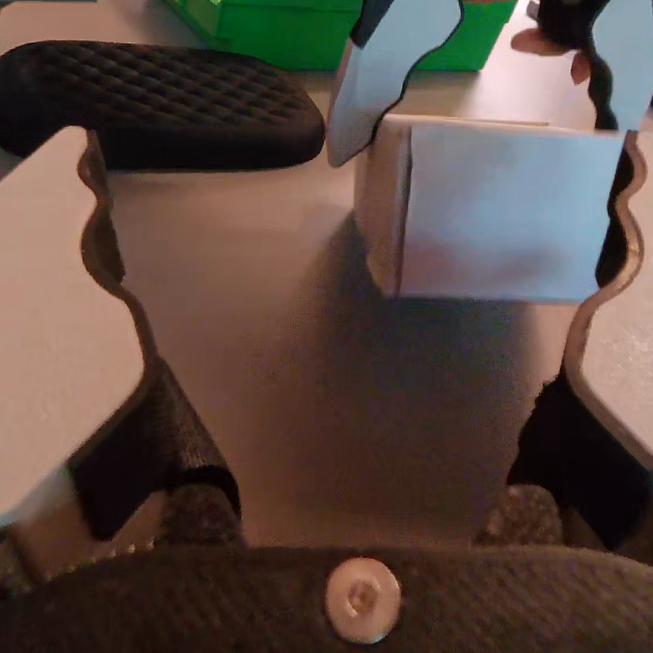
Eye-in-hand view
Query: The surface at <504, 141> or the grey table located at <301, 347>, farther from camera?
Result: The grey table located at <301, 347>
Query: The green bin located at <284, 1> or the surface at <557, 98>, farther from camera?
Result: The surface at <557, 98>
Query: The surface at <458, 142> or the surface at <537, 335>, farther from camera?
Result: The surface at <537, 335>
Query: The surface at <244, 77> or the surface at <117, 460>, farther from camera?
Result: The surface at <244, 77>
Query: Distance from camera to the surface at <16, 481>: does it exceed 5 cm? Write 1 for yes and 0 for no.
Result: 1
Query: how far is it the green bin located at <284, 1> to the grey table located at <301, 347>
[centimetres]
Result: 27.8 cm
